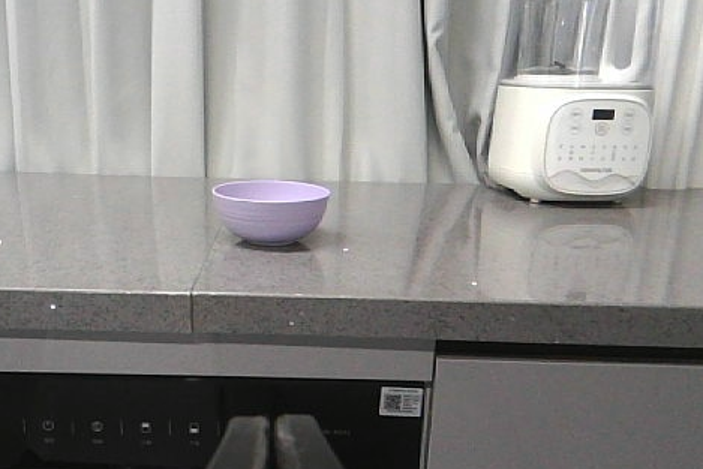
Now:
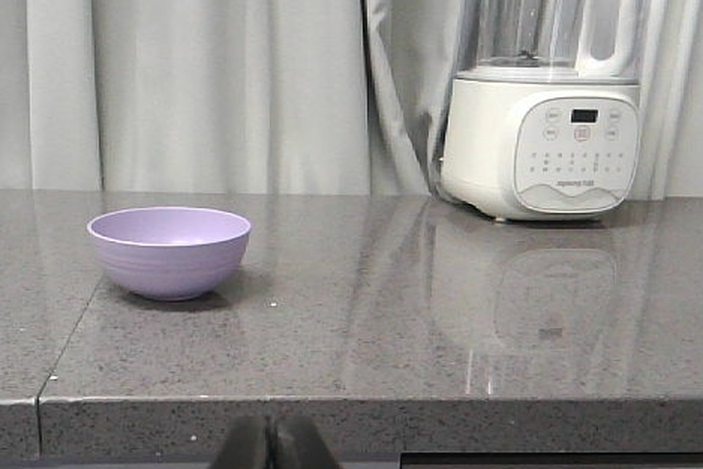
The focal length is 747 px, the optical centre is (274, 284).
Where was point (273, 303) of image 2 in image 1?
[345, 249]
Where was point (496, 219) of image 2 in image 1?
[531, 200]
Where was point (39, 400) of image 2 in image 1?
[192, 293]
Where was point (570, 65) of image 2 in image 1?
[594, 73]
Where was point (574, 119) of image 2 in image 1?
[595, 117]
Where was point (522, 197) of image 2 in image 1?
[551, 181]
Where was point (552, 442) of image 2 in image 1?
[542, 335]
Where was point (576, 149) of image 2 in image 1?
[596, 141]
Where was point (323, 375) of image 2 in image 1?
[380, 286]
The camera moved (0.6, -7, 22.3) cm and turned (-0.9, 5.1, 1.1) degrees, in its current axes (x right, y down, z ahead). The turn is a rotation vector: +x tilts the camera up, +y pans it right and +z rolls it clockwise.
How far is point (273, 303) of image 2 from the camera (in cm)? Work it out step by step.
Match in image 1: (345, 249)
Lens distortion: small
Without the rotation = (345, 249) rotated by (0.9, -5.1, -1.1) degrees = (278, 237)
Disparity in y = 237 − 303 = -66 px
Pixels from centre = 237 − 284 = -47 px
Depth = (focal length × move down − pixels from centre × move ahead) / disparity = (747 × (-7) − (-47) × 22.3) / (-66) = (-5229 − (-1048.1)) / (-66) = -4180.9 / (-66) = 63.3 cm
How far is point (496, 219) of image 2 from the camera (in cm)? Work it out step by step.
Match in image 1: (531, 200)
Lens distortion: small
Without the rotation = (531, 200) rotated by (0.9, -5.1, -1.1) degrees = (457, 186)
Disparity in x = 457 − 496 = -39 px
Pixels from centre = 457 − 274 = 183 px
Depth = (focal length × move right − pixels from centre × move ahead) / disparity = (747 × 0.6 − 183 × 22.3) / (-39) = (448.2 − 4080.9) / (-39) = -3632.7 / (-39) = 93.1 cm
